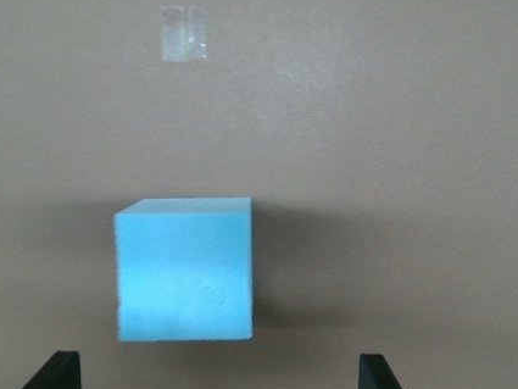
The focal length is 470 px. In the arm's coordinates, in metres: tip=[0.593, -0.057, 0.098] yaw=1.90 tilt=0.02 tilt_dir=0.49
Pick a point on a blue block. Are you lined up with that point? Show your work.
Blue block: pixel (184, 272)
Spot straight below the gripper: (228, 303)
Offset right in the image ≈ -0.020 m
Offset up in the image ≈ 0.014 m
Image right, in the arm's axes = (cos(yaw), sin(yaw)) = (cos(1.90), sin(1.90)) = (-0.323, 0.946)
Image up, in the arm's axes = (-sin(yaw), cos(yaw)) = (-0.946, -0.323)
Move = offset right · image right + offset up · image up = -0.020 · (-0.323, 0.946) + 0.014 · (-0.946, -0.323) = (-0.007, -0.023) m
Goal = tip + move = (0.593, -0.057) + (-0.007, -0.023) = (0.586, -0.080) m
Distance to move = √((-0.007)² + (-0.023)²) = 0.024 m
Lined up (within 0.02 m)? 0.024 ≥ 0.02, so no
